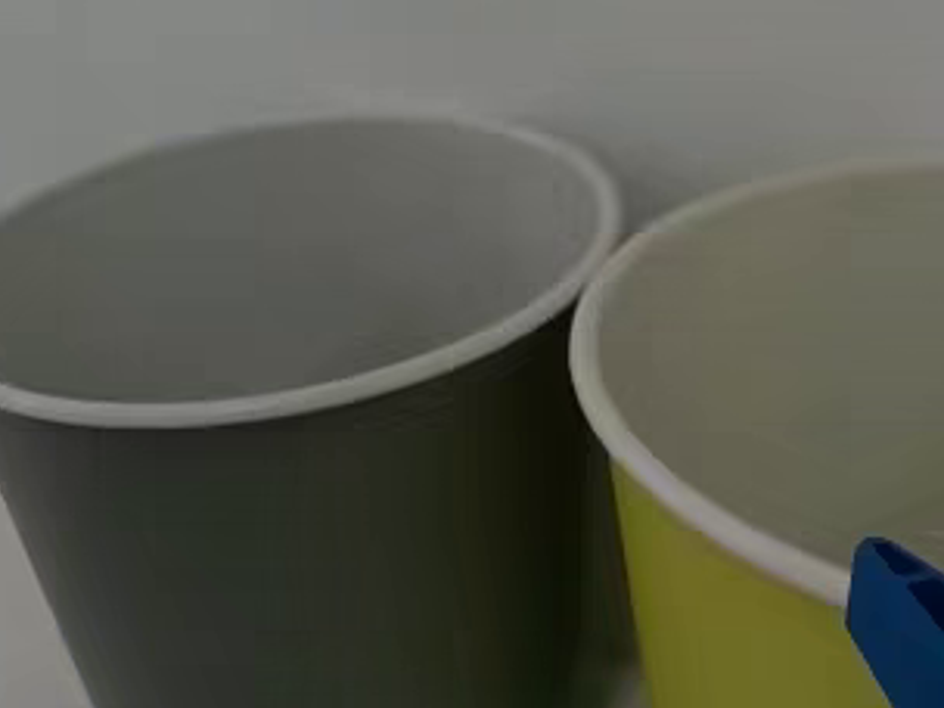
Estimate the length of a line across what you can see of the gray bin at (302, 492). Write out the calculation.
Physical size ~ 17.0 cm
Edge pixels: (13, 513), (580, 559)
Size in the image = sqrt((580 - 13)**2 + (559 - 513)**2) = 569 px
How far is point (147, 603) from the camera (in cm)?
31.1
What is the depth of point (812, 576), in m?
0.197
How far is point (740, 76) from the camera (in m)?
0.385
